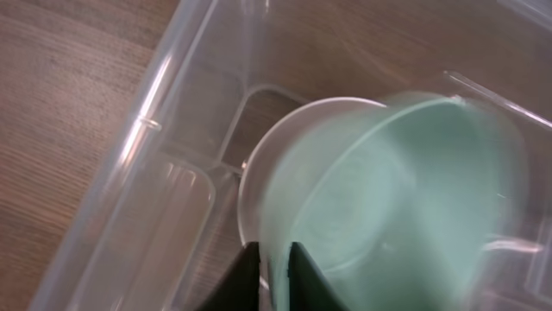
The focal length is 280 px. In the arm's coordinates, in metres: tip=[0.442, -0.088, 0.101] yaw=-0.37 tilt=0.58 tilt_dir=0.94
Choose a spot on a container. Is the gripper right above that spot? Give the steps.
Container: pixel (255, 56)
Spot straight below the gripper: (250, 218)
Error right in the picture: about 0.002 m
Error up in the picture: about 0.121 m
Picture right, in the arm's axes = (cos(yaw), sin(yaw)) = (cos(-0.37), sin(-0.37)) = (0.932, -0.362)
Picture up, in the arm's axes = (-sin(yaw), cos(yaw)) = (0.362, 0.932)
Move = error right * picture right + error up * picture up = 0.002 * (0.932, -0.362) + 0.121 * (0.362, 0.932) = (0.046, 0.112) m
New position = tip + move = (0.442, -0.088) + (0.046, 0.112) = (0.488, 0.024) m
Length of the move = sqrt(0.046^2 + 0.112^2) = 0.121 m
Lined up (within 0.02 m)? 0.121 >= 0.02, so no
